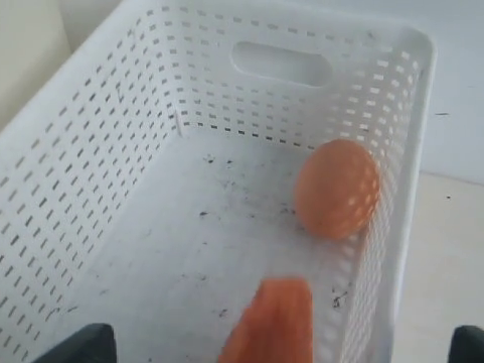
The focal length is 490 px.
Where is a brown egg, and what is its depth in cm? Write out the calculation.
Location: (337, 182)
Edges: (325, 237), (349, 142)
Size in pixels = sqrt((349 - 325)^2 + (237 - 142)^2) = 98 px
True size: about 5.0 cm
Depth = focal length * true size / size in pixels = 490 * 5.0 / 98 = 25.0 cm
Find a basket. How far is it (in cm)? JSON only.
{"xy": [127, 206], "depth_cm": 26.7}
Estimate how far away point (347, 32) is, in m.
0.233
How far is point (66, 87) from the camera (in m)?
0.202
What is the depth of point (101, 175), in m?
0.239
